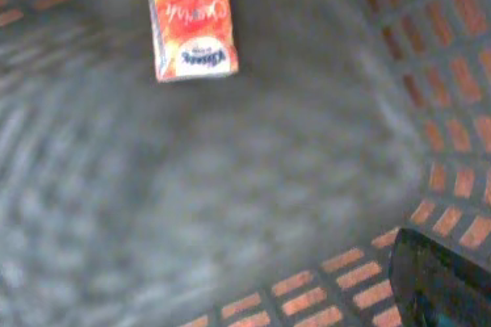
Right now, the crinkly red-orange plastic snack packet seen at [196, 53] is 19.0 cm from the gripper tips.
